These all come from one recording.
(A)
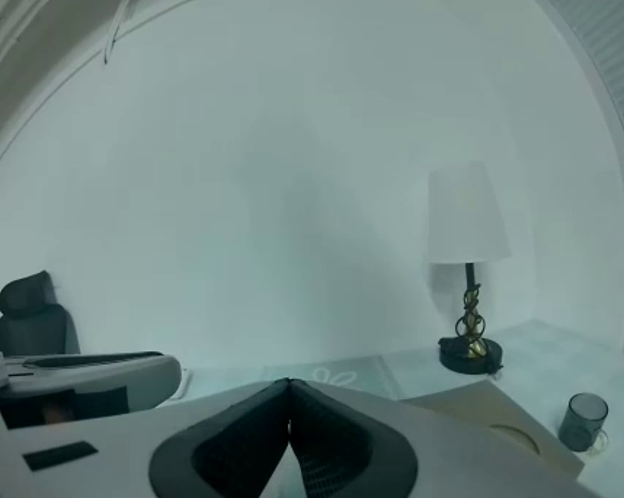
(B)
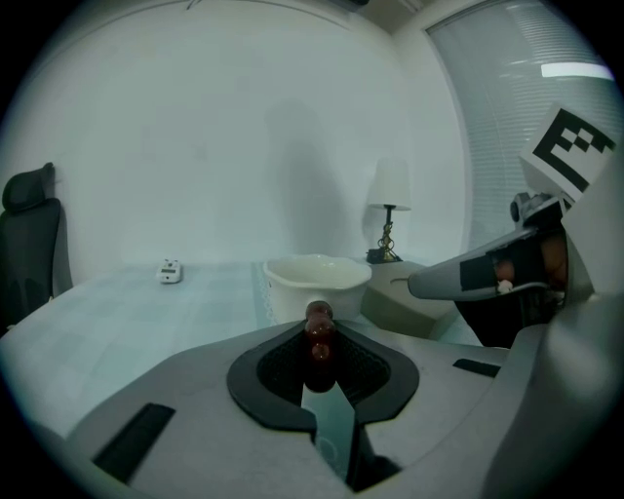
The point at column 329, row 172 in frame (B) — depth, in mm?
462 millimetres
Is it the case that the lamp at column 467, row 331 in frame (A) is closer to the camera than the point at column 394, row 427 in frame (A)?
nope
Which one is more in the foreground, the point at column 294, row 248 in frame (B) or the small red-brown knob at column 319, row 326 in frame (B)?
the small red-brown knob at column 319, row 326 in frame (B)
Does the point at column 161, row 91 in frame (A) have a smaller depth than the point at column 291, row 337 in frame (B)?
nope
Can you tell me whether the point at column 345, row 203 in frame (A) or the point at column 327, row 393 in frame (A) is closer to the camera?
the point at column 327, row 393 in frame (A)
